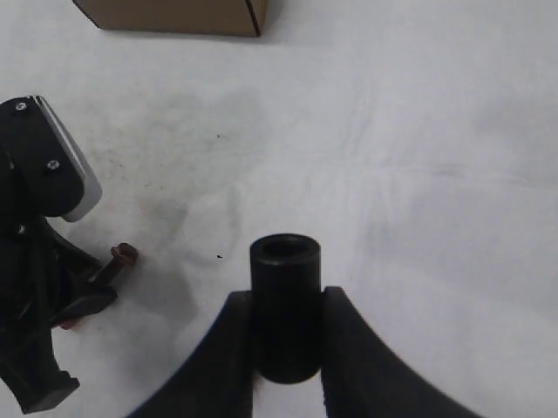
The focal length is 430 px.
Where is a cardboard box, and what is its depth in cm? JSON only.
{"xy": [239, 17], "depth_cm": 32.5}
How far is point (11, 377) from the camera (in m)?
0.189
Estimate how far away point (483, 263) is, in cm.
28.1
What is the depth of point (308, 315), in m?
0.103
